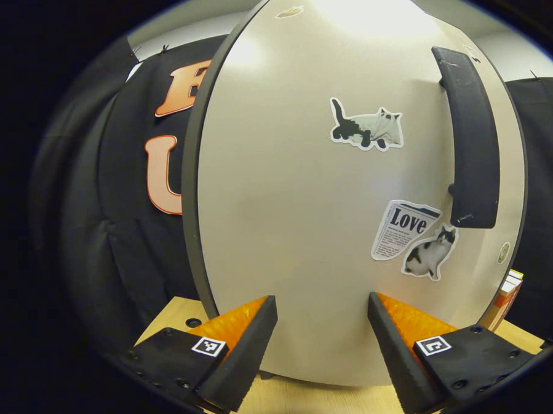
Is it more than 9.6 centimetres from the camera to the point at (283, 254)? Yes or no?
Yes.
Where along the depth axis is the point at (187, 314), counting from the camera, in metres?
0.564 metres.
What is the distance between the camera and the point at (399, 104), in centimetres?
11.7 centimetres.
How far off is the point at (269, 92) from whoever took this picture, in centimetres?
14.6 centimetres.
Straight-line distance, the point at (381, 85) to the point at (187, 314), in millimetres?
827 millimetres.
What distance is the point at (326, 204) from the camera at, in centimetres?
14.4 centimetres.
